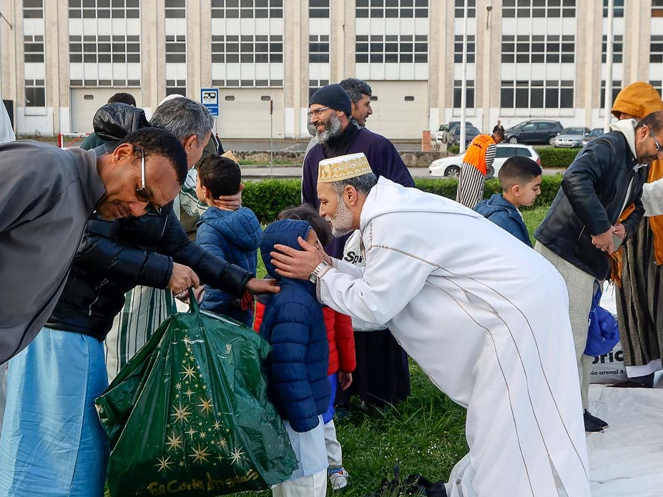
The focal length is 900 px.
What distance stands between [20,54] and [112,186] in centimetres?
5081

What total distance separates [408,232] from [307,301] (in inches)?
21.2

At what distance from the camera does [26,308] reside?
8.71 ft

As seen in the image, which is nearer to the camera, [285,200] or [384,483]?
[384,483]

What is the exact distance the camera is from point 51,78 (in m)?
49.6

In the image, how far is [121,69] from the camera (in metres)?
49.7

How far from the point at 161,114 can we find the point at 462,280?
1.50m

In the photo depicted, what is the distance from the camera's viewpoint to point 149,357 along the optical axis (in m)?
3.51

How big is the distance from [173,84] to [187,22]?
3456 millimetres

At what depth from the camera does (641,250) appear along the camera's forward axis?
677 centimetres

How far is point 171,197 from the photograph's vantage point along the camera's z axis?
2.89 m

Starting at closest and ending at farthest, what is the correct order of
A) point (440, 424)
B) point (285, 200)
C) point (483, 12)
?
1. point (440, 424)
2. point (285, 200)
3. point (483, 12)

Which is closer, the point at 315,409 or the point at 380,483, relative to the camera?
the point at 315,409

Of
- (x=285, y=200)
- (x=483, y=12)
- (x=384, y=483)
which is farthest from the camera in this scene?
(x=483, y=12)

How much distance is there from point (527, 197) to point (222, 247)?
2.08 meters

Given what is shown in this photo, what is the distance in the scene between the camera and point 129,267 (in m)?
3.41

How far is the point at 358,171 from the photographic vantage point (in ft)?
12.4

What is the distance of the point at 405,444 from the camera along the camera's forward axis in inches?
208

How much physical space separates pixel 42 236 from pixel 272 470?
1.43 m

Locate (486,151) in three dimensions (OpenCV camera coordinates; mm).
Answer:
(1867, -1170, 10772)

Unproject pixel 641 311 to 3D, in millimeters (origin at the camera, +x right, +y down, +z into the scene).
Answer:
(2307, 469, 6680)

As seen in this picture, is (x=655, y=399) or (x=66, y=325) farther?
(x=655, y=399)

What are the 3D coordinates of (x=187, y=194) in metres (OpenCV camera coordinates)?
(-0.89, -0.33, 5.55)
